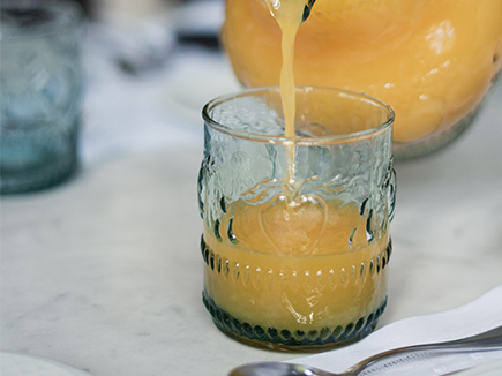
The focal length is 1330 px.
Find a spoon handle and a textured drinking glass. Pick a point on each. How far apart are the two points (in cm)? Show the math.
Spoon handle: at (466, 344), depth: about 58.9 cm
Textured drinking glass: at (296, 216), depth: about 59.1 cm
Offset in the image plane: about 9.5 cm
Depth offset = 59.1 - 58.9 = 0.2 cm
Straight-line distance = sqrt(offset in the image plane^2 + depth offset^2) = sqrt(9.5^2 + 0.2^2) = 9.5 cm
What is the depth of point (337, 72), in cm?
68.0
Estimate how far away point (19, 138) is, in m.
0.776
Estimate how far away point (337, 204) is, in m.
0.591
